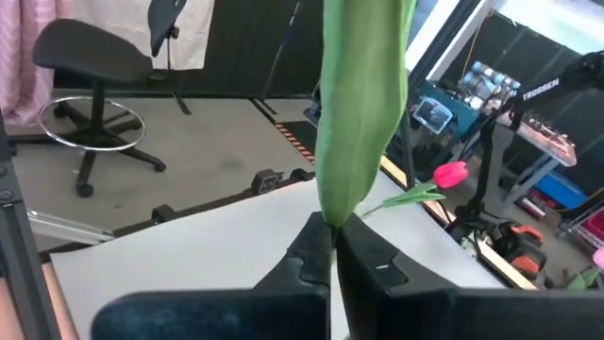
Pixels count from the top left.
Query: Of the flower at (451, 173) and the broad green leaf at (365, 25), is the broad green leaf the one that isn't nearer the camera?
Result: no
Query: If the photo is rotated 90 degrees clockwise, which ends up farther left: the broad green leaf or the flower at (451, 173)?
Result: the flower
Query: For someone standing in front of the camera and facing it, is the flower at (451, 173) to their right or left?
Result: left
